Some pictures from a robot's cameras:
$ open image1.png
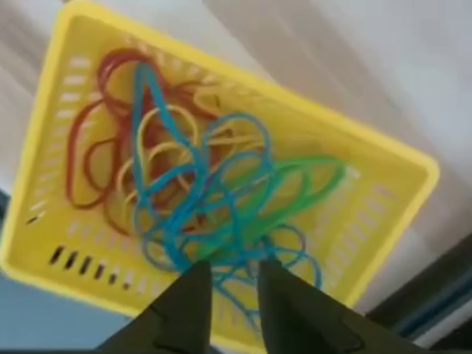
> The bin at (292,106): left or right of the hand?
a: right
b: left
a
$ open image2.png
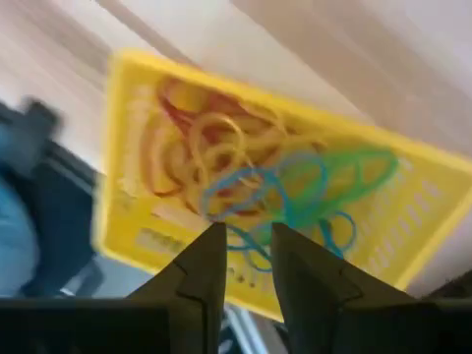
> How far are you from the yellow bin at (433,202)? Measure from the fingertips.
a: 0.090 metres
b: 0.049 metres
a
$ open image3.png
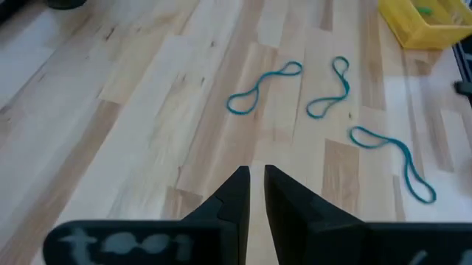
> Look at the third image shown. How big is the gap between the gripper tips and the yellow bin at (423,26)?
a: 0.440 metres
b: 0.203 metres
a
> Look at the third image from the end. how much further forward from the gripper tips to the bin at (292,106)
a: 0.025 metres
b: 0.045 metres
b
